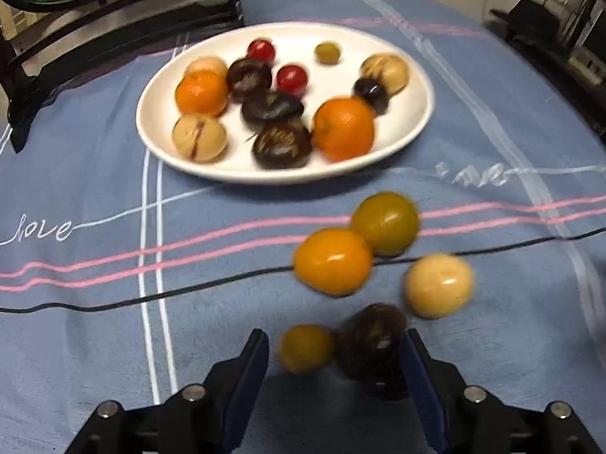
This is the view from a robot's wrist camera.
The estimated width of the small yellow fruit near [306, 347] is 2.8 centimeters.
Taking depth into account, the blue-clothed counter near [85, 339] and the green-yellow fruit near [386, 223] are 20.3 centimeters apart.
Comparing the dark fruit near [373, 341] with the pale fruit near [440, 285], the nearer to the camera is the dark fruit.
